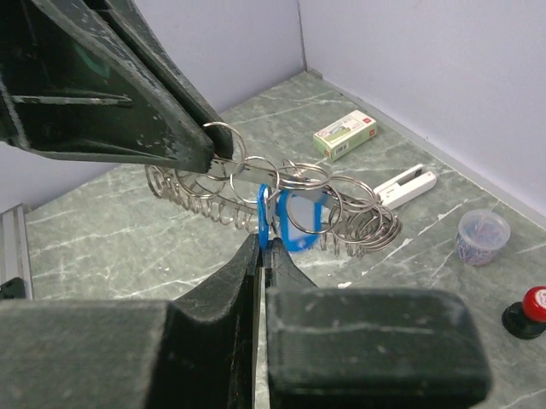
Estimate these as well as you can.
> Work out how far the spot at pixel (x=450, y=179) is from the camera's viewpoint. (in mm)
564 millimetres.
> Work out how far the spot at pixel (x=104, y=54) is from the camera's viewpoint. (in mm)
113 millimetres.
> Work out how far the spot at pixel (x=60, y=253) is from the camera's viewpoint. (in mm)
603 millimetres.
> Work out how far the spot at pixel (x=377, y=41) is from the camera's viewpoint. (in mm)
619 millimetres.
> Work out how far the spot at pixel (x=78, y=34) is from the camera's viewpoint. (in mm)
110 millimetres.
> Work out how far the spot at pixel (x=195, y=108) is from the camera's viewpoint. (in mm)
128 millimetres.
